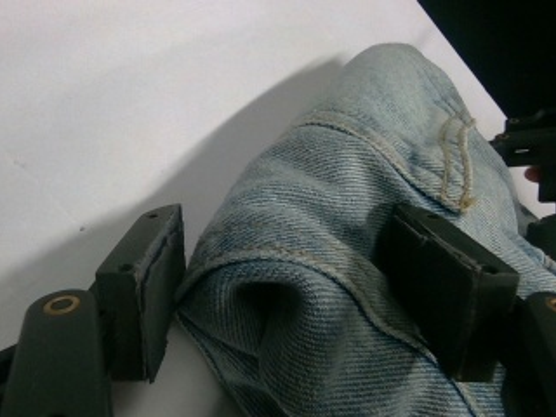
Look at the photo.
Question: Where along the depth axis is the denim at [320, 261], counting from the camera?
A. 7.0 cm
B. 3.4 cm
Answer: A. 7.0 cm

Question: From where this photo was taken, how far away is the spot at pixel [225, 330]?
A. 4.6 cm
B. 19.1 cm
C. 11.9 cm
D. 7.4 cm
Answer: D. 7.4 cm

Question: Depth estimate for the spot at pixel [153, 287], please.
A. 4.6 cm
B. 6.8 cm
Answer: B. 6.8 cm

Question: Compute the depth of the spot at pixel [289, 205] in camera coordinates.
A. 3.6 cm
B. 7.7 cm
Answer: B. 7.7 cm

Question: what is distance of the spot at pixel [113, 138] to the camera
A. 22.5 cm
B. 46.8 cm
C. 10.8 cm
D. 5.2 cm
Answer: C. 10.8 cm

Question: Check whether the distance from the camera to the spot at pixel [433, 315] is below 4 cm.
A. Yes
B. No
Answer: B. No

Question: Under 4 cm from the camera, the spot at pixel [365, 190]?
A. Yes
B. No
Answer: B. No

